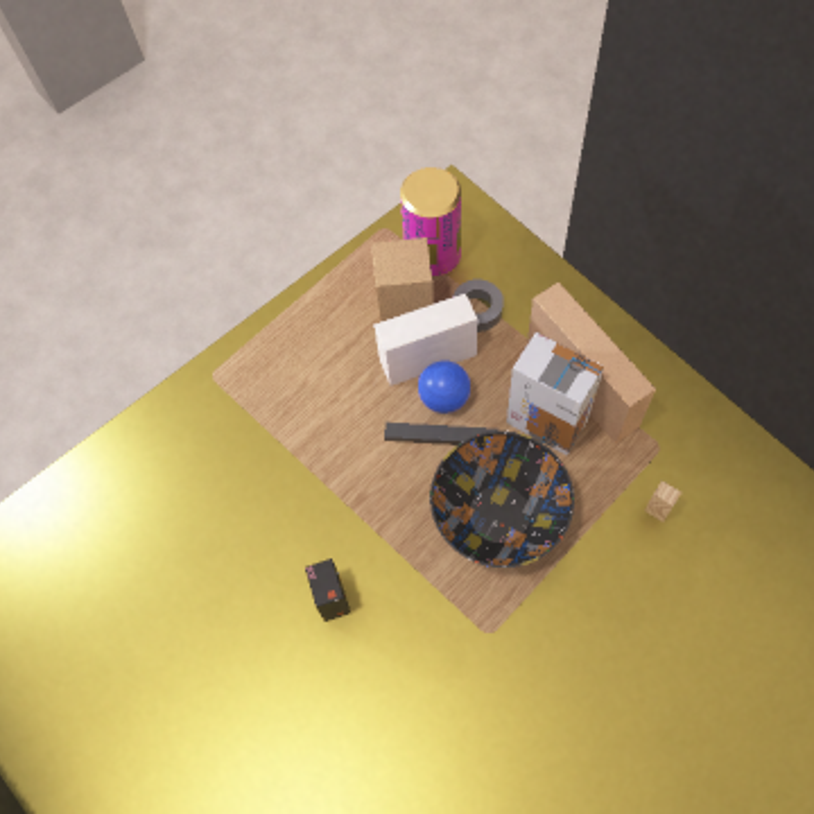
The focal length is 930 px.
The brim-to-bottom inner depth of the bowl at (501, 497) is 0.051 m.
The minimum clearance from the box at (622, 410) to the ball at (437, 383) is 0.088 m.
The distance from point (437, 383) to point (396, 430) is 0.071 m.
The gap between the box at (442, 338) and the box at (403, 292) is 0.023 m.
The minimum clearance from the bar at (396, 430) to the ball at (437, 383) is 0.013 m.
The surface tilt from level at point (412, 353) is 89 degrees.
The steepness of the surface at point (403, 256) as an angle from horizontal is 0 degrees.
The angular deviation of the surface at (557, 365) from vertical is 90 degrees.
